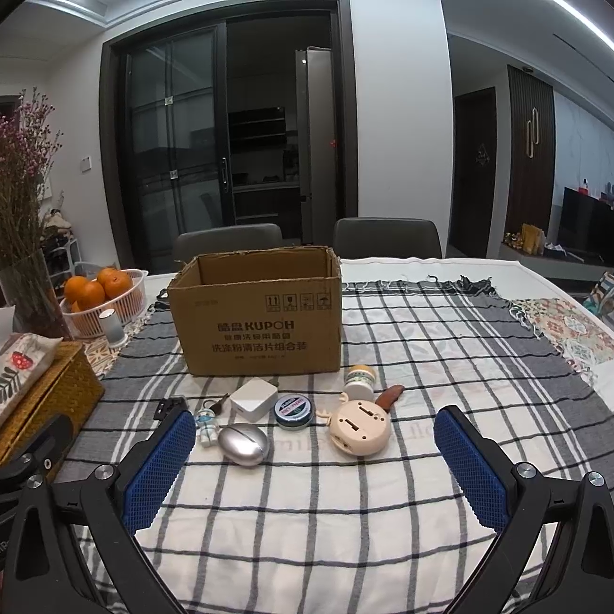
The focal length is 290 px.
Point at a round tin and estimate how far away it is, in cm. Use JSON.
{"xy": [294, 412], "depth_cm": 33.9}
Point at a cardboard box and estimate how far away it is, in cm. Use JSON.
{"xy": [262, 312], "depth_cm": 35.9}
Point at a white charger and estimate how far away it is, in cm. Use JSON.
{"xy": [255, 397], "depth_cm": 35.7}
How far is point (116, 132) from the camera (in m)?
1.223
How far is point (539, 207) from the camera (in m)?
2.151
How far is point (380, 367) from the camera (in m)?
0.431
